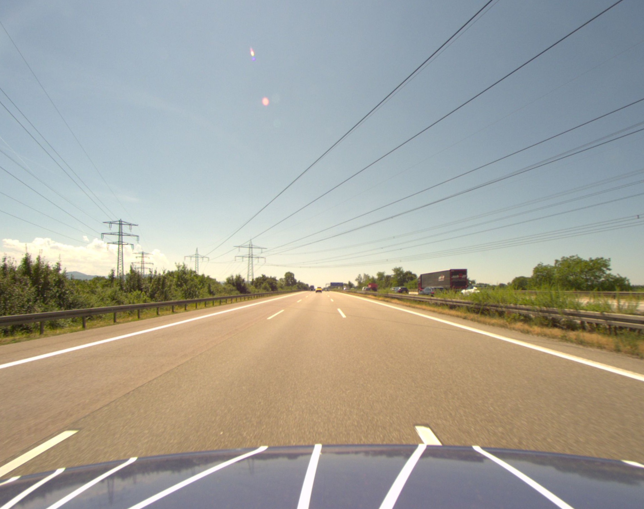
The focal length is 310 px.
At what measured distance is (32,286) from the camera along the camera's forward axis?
1568cm

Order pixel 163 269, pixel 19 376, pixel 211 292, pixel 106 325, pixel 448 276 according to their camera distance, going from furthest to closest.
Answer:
pixel 448 276
pixel 211 292
pixel 163 269
pixel 106 325
pixel 19 376

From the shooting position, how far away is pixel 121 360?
704 cm

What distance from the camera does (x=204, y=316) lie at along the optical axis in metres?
17.6

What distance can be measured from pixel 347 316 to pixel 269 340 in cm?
721

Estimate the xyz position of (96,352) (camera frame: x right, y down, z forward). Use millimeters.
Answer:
(-6207, 2689, 8145)

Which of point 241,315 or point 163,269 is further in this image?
point 163,269

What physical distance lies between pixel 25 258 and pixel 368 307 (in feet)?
66.3

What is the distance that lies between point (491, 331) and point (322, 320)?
714cm

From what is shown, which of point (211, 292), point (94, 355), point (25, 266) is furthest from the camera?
point (211, 292)

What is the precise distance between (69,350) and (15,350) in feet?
5.29

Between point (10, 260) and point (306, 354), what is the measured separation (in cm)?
1770

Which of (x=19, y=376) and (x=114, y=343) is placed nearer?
(x=19, y=376)

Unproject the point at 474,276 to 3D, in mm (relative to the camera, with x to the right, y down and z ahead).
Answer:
(21722, 3249, 44033)

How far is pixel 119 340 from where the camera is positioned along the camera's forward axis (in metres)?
9.91

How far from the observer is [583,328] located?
8.95 meters

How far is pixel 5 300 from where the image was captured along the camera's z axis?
514 inches

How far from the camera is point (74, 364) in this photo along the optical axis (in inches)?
268

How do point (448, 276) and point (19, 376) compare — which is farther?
point (448, 276)

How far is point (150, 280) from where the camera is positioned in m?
27.1

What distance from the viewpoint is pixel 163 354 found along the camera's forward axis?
773 centimetres

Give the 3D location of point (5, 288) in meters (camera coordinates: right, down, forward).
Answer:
(-14.14, 1.56, 13.53)

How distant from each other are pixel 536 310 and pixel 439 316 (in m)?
5.18
